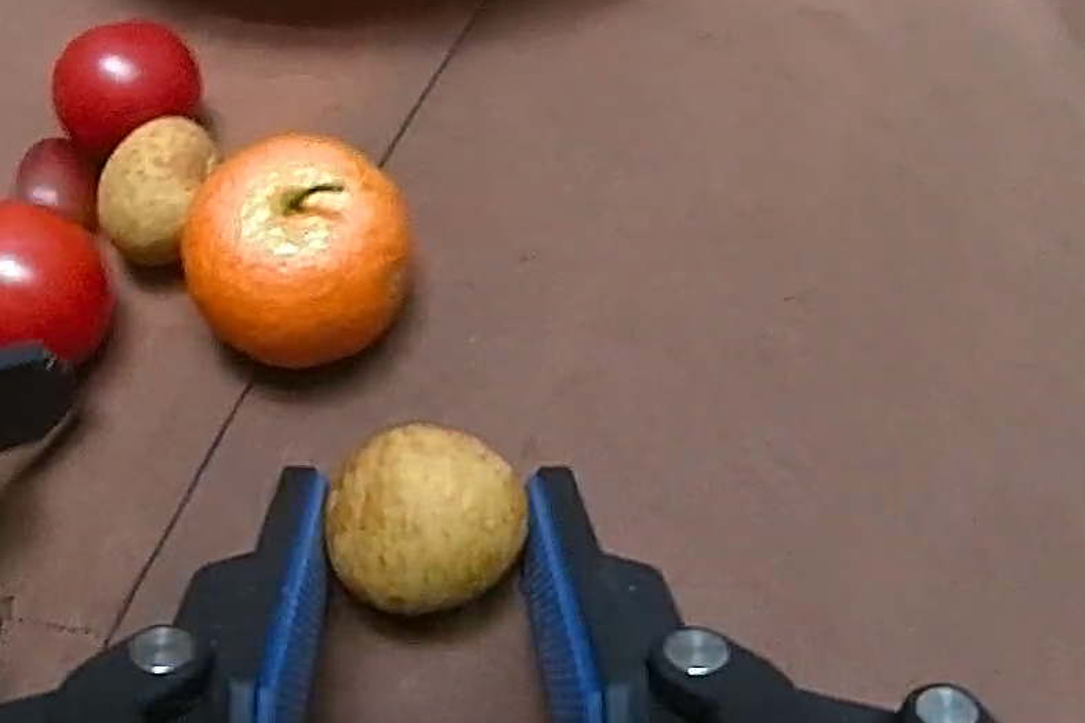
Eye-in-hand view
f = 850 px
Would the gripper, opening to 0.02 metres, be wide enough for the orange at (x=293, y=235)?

no

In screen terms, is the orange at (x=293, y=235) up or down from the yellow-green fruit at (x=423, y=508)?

up

